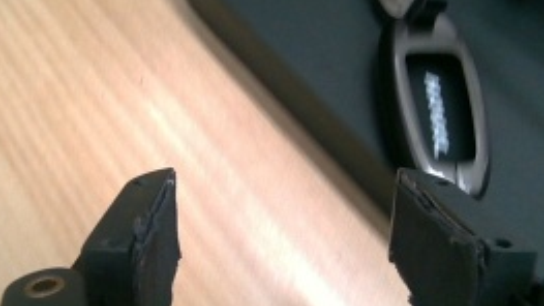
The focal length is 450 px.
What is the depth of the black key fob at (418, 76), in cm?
18.4
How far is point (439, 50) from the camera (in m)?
0.19
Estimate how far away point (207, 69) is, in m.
0.21
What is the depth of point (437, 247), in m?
0.08
